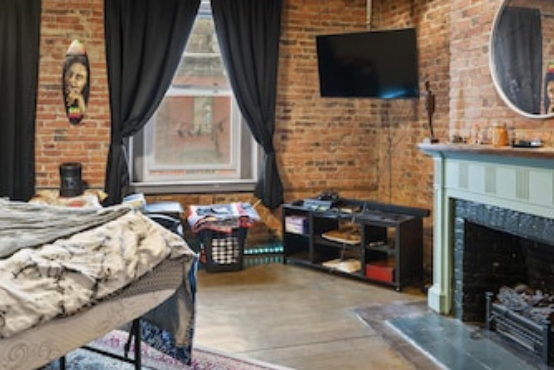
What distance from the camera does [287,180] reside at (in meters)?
5.37

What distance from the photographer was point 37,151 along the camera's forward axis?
15.6 feet

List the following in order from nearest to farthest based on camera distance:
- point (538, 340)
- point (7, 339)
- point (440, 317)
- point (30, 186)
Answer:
point (7, 339), point (538, 340), point (440, 317), point (30, 186)

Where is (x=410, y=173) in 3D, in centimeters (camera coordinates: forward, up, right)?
(496, 11, 110)

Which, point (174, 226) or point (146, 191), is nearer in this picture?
point (174, 226)

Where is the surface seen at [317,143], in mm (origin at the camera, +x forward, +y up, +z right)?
(5411, 388, 367)

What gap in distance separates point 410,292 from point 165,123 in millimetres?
2507

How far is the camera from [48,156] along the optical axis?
4.79m

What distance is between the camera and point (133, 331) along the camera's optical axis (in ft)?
9.31

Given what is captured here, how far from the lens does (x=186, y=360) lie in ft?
9.33

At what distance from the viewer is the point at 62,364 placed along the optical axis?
3.01 m

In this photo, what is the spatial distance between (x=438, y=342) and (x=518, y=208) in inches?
34.0

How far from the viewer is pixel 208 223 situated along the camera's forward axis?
469cm

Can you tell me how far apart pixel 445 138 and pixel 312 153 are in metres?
1.40

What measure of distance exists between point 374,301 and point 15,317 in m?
2.59

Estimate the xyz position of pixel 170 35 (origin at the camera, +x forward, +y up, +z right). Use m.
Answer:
(4.88, 1.27, -0.91)

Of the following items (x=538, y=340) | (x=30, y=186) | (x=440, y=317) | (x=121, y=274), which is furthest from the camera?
(x=30, y=186)

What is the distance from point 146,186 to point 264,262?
1204 mm

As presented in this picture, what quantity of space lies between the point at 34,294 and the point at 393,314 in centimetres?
236

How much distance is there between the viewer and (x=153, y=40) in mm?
4839

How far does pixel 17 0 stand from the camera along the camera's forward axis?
14.9 ft

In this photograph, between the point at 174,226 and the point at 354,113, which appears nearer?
the point at 174,226

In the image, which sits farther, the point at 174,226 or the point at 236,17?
the point at 236,17
